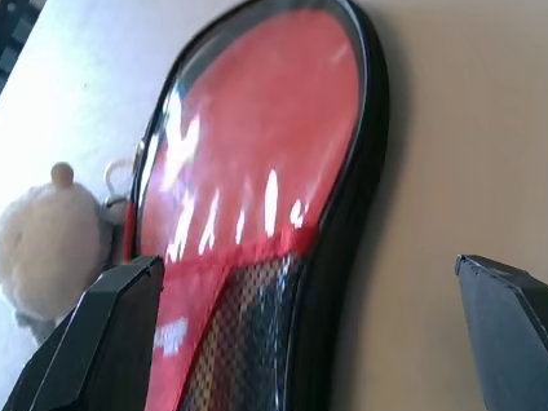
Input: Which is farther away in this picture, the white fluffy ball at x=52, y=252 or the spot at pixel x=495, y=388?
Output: The white fluffy ball at x=52, y=252 is farther.
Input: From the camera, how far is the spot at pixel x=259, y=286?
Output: The spot at pixel x=259, y=286 sits about 20.6 cm away.
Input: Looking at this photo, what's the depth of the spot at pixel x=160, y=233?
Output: It's about 27.5 cm away.
